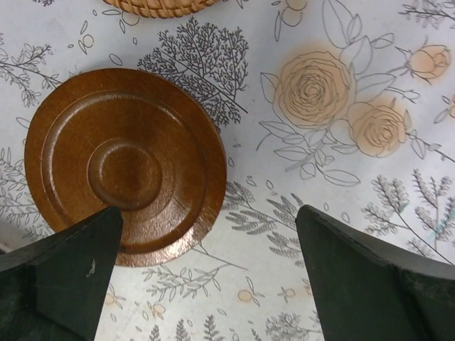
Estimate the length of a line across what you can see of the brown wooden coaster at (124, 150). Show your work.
True span ≈ 11.0 cm
Opposite edges: (35, 115), (218, 213)
Apparent span = √((218 - 35)² + (213 - 115)²) = 208 px
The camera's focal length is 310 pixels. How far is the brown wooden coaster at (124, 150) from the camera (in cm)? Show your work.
Distance from the camera = focal length × true span / apparent span = 310 × 11.0 / 208 = 16.4 cm
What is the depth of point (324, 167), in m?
0.167
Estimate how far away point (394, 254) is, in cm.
8.4
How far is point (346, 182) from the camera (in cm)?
16.8
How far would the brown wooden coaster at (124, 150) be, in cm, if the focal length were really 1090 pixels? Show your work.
Distance from the camera = focal length × true span / apparent span = 1090 × 11.0 / 208 = 57.6 cm
